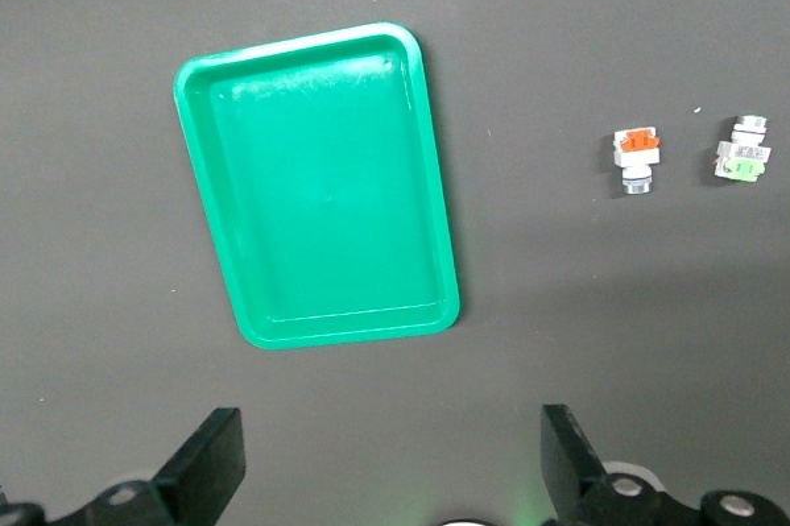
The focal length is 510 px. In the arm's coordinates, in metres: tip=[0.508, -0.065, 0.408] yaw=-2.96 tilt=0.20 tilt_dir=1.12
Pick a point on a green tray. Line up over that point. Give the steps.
Green tray: at (309, 132)
Going straight down, the gripper lands at: (461, 210)
Offset right in the image: about -0.164 m
Offset up in the image: about 0.086 m
Image right, in the arm's axes = (cos(yaw), sin(yaw)) = (cos(-2.96), sin(-2.96)) = (-0.984, -0.181)
Image up, in the arm's axes = (-sin(yaw), cos(yaw)) = (0.181, -0.984)
Move = offset right * image right + offset up * image up = -0.164 * (-0.984, -0.181) + 0.086 * (0.181, -0.984) = (0.177, -0.055) m
Goal = tip + move = (0.508, -0.065) + (0.177, -0.055) = (0.685, -0.120) m
Distance to move = sqrt(0.177^2 + (-0.055)^2) = 0.185 m
Lined up to begin with (within 0.02 m)? 0.185 >= 0.02, so no
